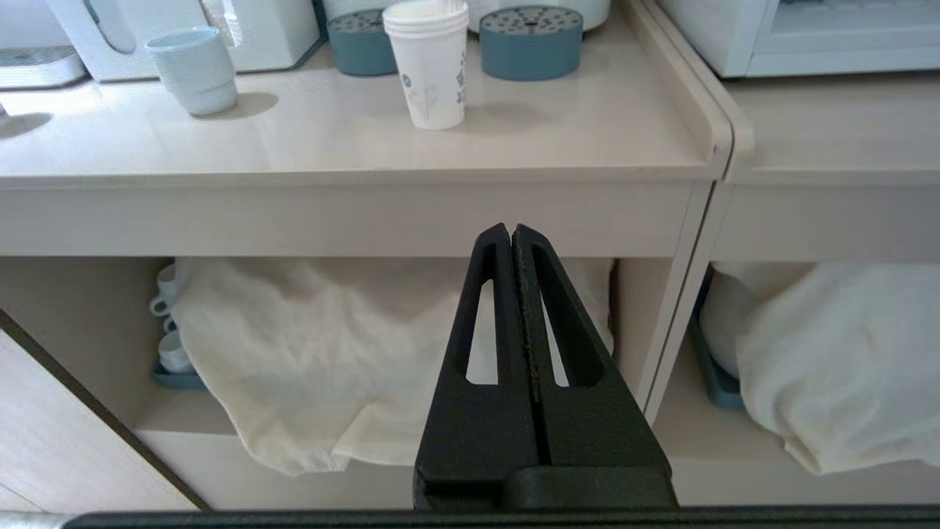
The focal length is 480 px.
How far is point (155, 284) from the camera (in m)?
0.86
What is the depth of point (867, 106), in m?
0.44
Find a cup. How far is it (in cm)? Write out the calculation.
Pixel: (191, 57)
Endpoints: (179, 32), (214, 112)
Span in the image = √((214 - 179)² + (112 - 32)²) = 87 px
True span ≈ 9.6 cm
Distance = focal length × true span / span in the image = 480 × 9.6 / 87 = 53.0 cm
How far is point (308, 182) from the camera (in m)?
0.42
